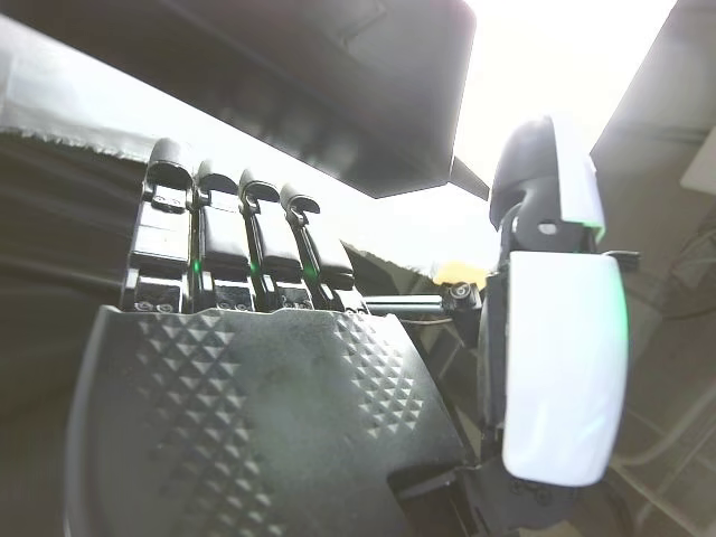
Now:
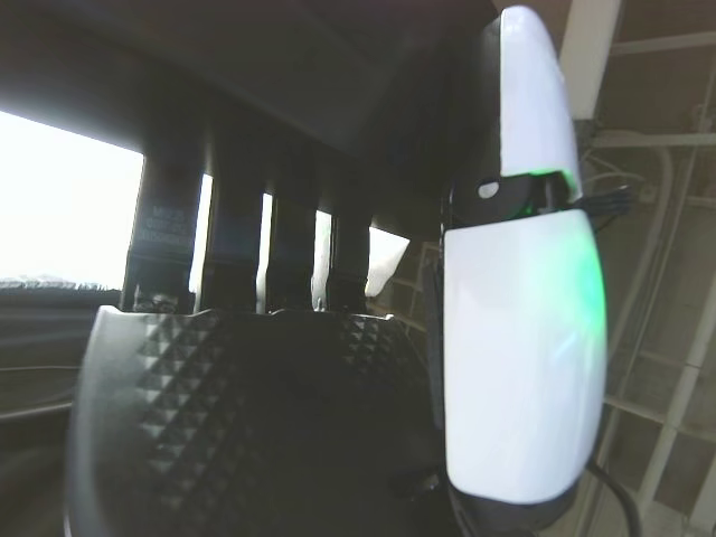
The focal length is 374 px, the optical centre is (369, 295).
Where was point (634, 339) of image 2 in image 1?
[697, 441]
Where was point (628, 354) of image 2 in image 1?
[684, 453]
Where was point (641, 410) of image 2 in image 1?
[679, 516]
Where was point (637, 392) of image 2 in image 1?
[680, 496]
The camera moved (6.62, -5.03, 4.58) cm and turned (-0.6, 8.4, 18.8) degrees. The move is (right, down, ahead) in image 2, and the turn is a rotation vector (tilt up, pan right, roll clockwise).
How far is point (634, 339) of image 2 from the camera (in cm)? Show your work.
Match in image 1: (697, 441)
Lens distortion: too large to triangulate
Depth by eye ≈ 194.4 cm
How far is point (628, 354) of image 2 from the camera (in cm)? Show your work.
Match in image 1: (684, 453)
Lens distortion: too large to triangulate
Depth by eye ≈ 195.6 cm
